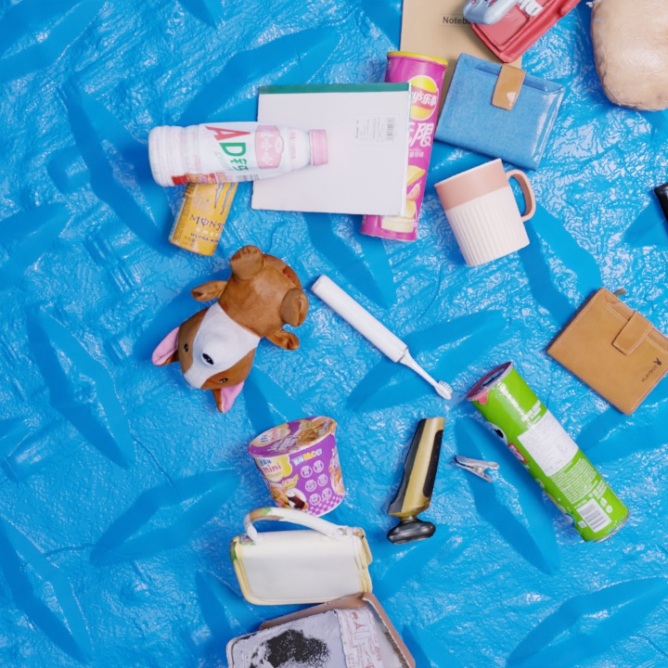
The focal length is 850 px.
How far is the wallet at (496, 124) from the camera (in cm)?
100.3
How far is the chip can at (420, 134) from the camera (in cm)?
99.9
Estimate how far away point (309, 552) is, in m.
1.002
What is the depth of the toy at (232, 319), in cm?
102.6
